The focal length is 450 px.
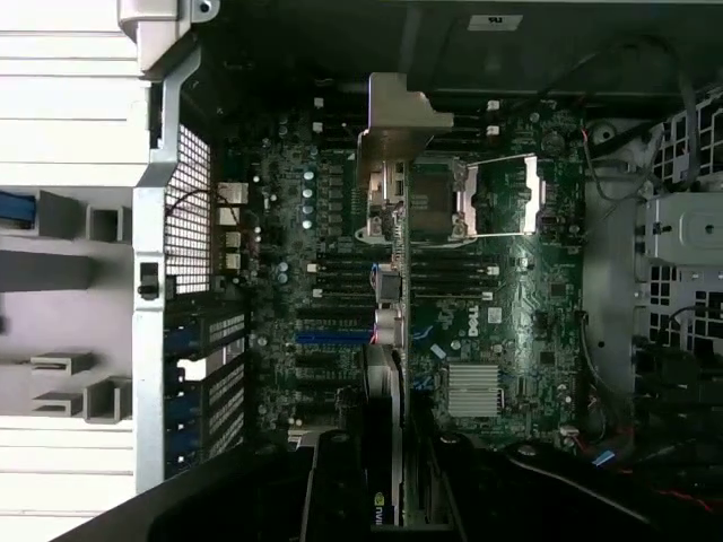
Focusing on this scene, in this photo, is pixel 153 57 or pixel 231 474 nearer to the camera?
pixel 231 474

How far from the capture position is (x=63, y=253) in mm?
399

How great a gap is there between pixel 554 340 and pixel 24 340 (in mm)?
472

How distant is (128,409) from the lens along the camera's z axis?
1.222ft

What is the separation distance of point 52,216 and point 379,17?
0.309 metres

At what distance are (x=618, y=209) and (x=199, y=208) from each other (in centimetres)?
35.1

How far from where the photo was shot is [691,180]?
306 millimetres

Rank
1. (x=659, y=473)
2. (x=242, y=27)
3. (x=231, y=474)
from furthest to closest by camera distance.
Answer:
(x=659, y=473) → (x=242, y=27) → (x=231, y=474)

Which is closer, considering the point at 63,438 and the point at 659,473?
the point at 659,473

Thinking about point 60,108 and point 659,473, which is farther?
point 60,108

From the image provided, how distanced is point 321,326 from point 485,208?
6.77 inches

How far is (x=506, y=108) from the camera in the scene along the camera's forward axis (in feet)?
1.214

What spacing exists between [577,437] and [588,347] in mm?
78

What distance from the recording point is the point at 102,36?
40.5 cm

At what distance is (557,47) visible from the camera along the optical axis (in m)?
0.297

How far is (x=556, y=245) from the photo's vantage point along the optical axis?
378 millimetres

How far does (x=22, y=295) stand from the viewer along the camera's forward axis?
400 millimetres

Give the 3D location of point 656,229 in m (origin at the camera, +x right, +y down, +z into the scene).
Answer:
(0.200, -0.032, 0.297)

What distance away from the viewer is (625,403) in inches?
14.96

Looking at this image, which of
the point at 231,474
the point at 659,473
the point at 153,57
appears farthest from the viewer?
the point at 659,473

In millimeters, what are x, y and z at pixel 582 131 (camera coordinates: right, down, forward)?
(181, -119, 360)

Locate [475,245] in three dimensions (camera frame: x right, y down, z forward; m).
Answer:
(0.097, -0.026, 0.378)

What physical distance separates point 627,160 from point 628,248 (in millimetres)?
79
